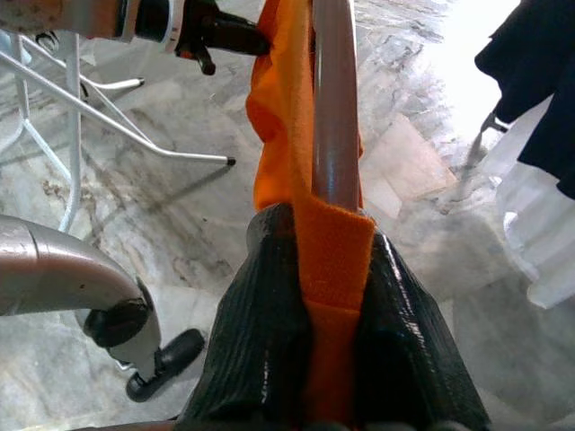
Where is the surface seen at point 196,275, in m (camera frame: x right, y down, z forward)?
(-0.235, 0.160, 0.948)

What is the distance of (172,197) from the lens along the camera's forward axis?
1079 mm

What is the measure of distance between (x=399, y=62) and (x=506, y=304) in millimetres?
967

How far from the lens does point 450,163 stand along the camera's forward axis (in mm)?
1145

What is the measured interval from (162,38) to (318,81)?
297 millimetres

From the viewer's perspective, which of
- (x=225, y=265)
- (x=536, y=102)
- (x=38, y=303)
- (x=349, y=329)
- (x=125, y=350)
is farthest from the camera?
(x=225, y=265)

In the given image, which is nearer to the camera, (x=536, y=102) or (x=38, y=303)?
(x=38, y=303)

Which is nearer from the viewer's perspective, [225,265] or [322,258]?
[322,258]

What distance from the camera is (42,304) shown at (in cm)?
37.7

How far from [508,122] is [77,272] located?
919mm

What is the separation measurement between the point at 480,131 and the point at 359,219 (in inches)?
53.00

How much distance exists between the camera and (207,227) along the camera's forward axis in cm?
102.1

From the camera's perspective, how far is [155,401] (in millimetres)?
789

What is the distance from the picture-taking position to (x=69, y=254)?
0.40m

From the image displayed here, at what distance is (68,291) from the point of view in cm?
39.7

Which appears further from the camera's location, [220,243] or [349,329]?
[220,243]

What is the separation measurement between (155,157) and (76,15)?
92.0 centimetres

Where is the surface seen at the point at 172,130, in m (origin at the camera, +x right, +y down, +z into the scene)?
(-0.387, -0.276, 1.230)

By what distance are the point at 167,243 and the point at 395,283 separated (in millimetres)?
1000

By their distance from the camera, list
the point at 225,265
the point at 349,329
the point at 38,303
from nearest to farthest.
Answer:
the point at 349,329
the point at 38,303
the point at 225,265

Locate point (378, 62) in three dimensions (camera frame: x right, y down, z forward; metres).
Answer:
(0.354, -0.586, 1.423)

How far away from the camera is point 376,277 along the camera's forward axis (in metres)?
0.06

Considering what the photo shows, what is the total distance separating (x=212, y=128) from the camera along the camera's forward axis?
1.23 metres
